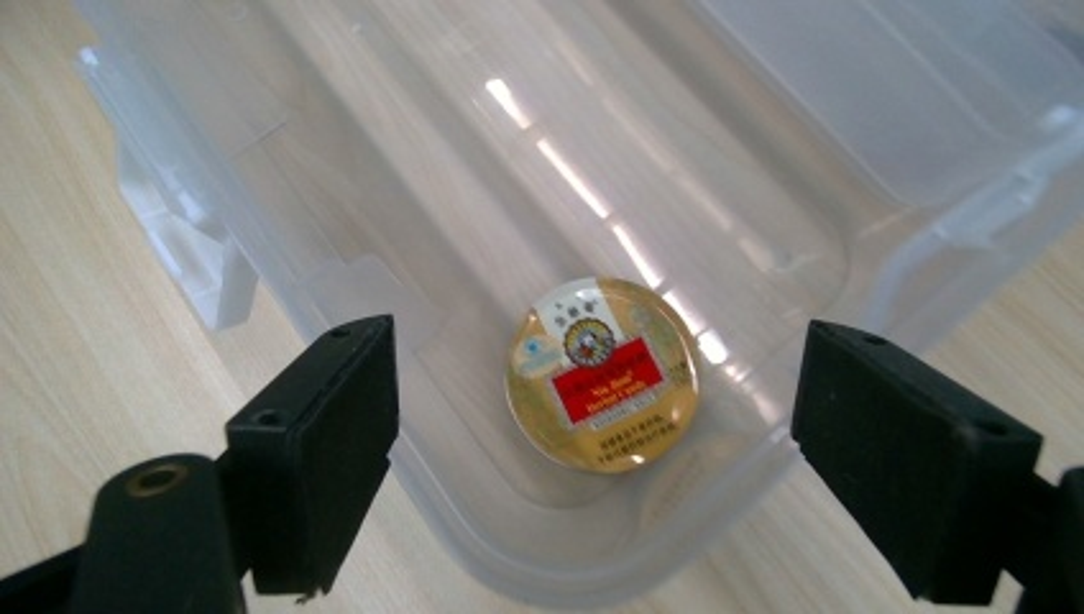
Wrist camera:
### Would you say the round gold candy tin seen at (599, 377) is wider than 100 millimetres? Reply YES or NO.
NO

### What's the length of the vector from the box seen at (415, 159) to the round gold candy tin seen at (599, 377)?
~129 millimetres

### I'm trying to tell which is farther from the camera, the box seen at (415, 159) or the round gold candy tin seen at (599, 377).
The box

